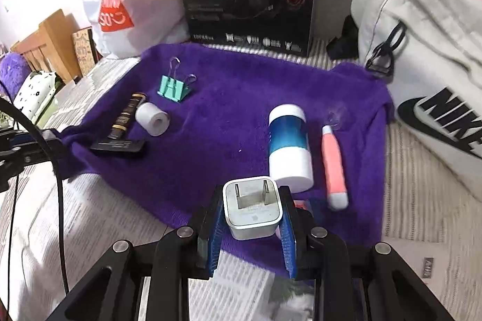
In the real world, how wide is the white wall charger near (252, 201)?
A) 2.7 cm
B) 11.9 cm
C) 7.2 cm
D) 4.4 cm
A)
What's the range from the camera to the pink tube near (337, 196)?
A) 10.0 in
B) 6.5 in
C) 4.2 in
B)
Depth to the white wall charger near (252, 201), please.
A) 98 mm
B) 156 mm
A)
